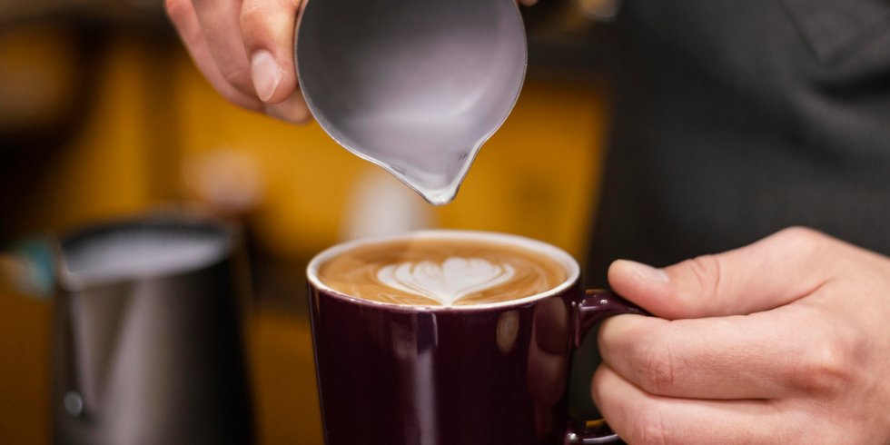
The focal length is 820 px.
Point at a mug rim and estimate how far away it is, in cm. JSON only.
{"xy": [448, 234], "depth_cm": 27.4}
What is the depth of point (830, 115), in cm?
28.5
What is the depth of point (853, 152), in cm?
28.0
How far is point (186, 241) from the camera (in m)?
0.287
